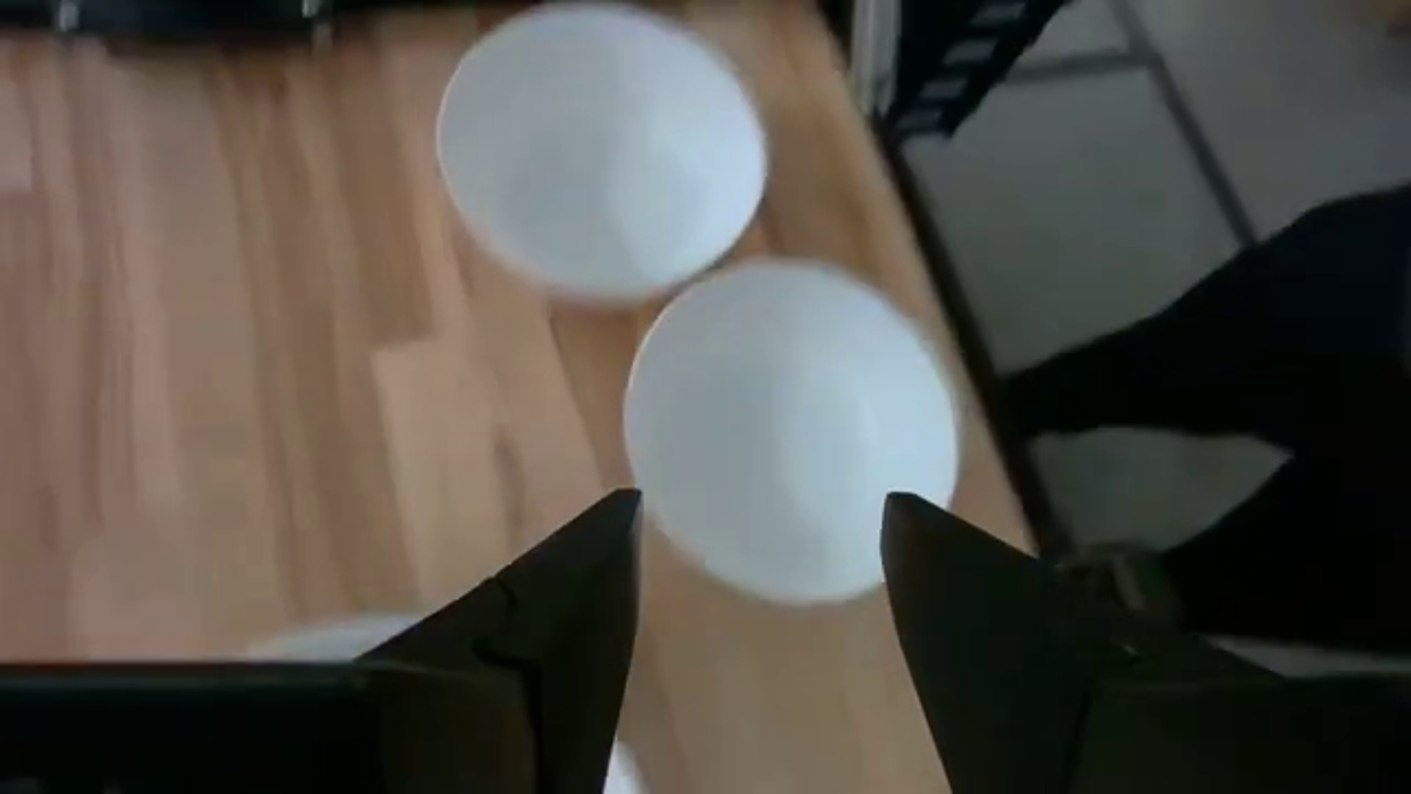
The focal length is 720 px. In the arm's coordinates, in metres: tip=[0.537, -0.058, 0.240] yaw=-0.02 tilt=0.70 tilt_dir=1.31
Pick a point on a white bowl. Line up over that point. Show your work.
White bowl: pixel (600, 133)
Spot straight below the gripper: (632, 609)
Error right in the picture ~ -0.027 m
Error up in the picture ~ 0.243 m
Picture right, in the arm's axes = (cos(yaw), sin(yaw)) = (cos(-0.02), sin(-0.02)) = (1.000, -0.020)
Picture up, in the arm's axes = (-sin(yaw), cos(yaw)) = (0.020, 1.000)
Move = error right * picture right + error up * picture up = -0.027 * (1.000, -0.020) + 0.243 * (0.020, 1.000) = (-0.022, 0.244) m
New position = tip + move = (0.537, -0.058) + (-0.022, 0.244) = (0.515, 0.186) m
Length of the move = sqrt((-0.022)**2 + 0.244**2) = 0.245 m
Already lined up (within 0.02 m)? 0.245 >= 0.02, so no
